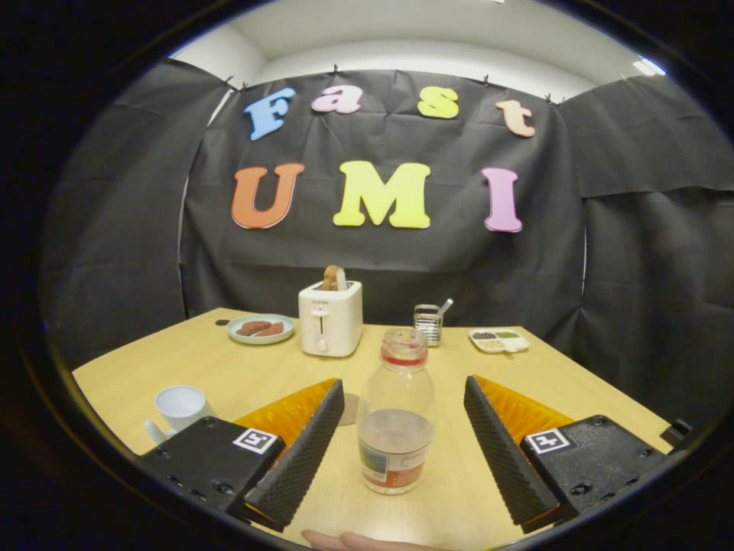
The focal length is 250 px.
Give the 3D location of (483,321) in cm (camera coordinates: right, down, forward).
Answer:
(42.7, 19.3, 84.1)

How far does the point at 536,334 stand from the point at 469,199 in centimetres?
67.5

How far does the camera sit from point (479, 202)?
814mm

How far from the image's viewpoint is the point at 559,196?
78.3 cm

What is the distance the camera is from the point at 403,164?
859 millimetres

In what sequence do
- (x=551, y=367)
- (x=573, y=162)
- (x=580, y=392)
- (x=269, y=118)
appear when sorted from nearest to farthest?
1. (x=580, y=392)
2. (x=551, y=367)
3. (x=573, y=162)
4. (x=269, y=118)

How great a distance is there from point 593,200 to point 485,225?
57.6cm

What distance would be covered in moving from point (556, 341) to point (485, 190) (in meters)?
0.796

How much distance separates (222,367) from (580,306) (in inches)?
50.87

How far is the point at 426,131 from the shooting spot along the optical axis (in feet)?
2.792

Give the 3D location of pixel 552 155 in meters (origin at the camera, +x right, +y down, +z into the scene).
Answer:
(0.807, -0.650, 0.778)

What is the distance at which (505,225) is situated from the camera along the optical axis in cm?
80.8

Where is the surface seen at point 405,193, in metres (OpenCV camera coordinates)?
(0.131, -0.339, 0.856)

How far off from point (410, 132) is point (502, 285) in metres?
0.793

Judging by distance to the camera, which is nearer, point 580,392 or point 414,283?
point 580,392

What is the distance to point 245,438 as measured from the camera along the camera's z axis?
0.065 meters

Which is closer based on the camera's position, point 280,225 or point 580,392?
point 580,392

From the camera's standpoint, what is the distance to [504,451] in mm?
62

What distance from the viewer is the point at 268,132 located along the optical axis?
0.932 m

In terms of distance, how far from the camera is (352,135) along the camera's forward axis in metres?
0.881

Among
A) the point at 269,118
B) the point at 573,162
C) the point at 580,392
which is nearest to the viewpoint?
the point at 580,392

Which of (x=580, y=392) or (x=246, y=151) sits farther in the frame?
(x=246, y=151)

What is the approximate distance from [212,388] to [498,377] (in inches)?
22.40
